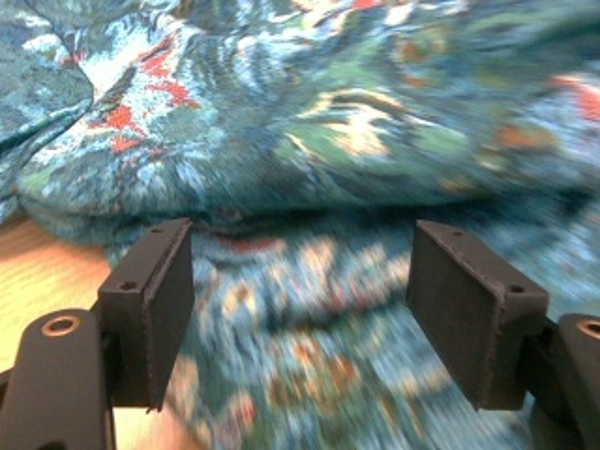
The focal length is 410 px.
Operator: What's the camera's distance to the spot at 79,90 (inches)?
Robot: Around 6.0 in.
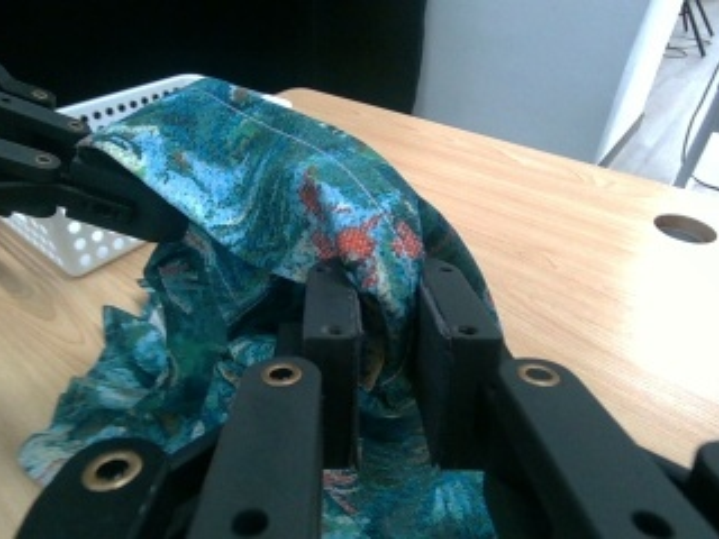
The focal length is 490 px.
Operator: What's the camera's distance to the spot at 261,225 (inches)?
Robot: Around 4.3 in.
